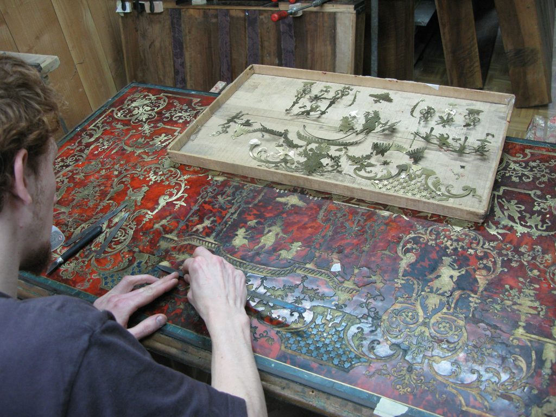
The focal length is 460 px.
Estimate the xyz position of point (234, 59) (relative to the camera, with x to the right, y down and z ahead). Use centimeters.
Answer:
(-29, -99, 309)

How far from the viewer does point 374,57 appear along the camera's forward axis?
9.48 ft

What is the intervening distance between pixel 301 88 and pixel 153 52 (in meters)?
1.60

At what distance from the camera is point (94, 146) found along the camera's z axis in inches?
79.6

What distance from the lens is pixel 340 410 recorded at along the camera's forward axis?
1071 mm

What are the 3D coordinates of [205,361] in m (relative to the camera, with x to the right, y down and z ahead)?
(-0.19, 0.40, 1.21)

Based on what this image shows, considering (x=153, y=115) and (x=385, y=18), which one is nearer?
(x=153, y=115)

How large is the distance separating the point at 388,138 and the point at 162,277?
38.0 inches

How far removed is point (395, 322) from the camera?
1.21 metres

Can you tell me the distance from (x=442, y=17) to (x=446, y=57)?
28 centimetres

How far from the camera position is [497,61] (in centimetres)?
387

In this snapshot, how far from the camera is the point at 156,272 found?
1438 millimetres

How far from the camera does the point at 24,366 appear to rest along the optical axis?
79cm

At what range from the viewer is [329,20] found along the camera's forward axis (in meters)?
2.70

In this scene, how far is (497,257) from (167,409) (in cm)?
100

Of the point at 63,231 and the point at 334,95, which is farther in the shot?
the point at 334,95

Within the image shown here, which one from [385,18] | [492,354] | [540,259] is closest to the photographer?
[492,354]

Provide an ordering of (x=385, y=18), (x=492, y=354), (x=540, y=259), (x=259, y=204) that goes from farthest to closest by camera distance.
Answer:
(x=385, y=18) → (x=259, y=204) → (x=540, y=259) → (x=492, y=354)

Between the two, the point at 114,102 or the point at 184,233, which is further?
the point at 114,102

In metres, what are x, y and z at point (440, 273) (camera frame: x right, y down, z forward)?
(0.46, 0.19, 1.32)

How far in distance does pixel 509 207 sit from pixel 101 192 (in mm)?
1450

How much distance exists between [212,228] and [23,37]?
1846 millimetres

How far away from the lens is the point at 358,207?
156 centimetres
